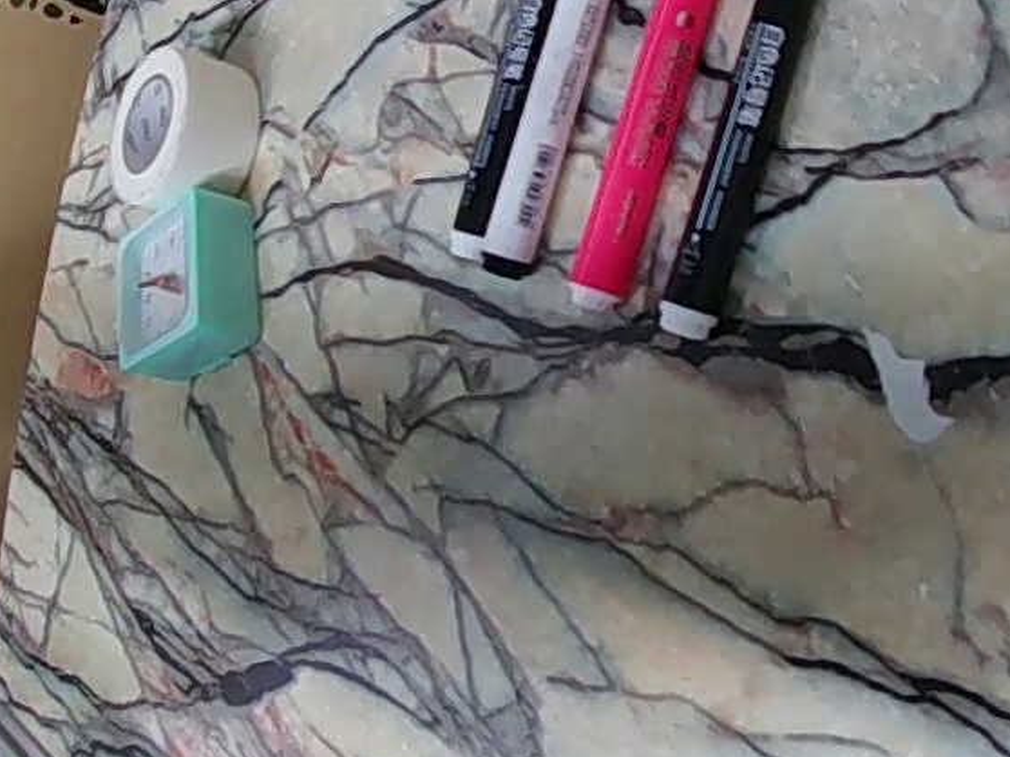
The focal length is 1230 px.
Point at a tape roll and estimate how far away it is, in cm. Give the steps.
Location: (190, 109)
Opposite edges: (177, 191), (197, 54)
Apparent size = sqrt((197 - 177)**2 + (191 - 54)**2) = 138 px
Physical size ~ 5.5 cm
Depth = focal length * physical size / apparent size = 1230 * 5.5 / 138 = 49.0 cm
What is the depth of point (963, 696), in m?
0.245
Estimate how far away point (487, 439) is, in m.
0.360
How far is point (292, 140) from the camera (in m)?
0.462
